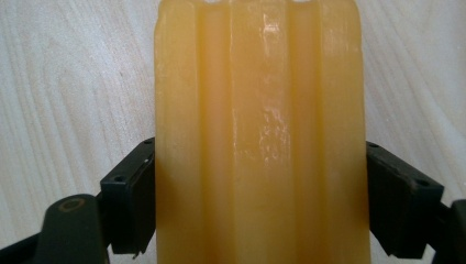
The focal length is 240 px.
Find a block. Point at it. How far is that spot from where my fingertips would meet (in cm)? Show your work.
Where the fingertips would meet: at (251, 145), depth ~ 11.2 cm
Block: at (258, 136), depth ~ 7.4 cm
Ahead = object depth - fingertip depth = 7.4 - 11.2 = -3.8 cm
Right of the fingertips ~ -0.1 cm
Down from the fingertips ~ -0.5 cm
Distance = sqrt(ahead**2 + right**2 + down**2) = sqrt((-3.8)**2 + (-0.1)**2 + (-0.5)**2) = 3.8 cm
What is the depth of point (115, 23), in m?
0.11
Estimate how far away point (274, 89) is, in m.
0.07
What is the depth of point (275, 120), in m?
0.07
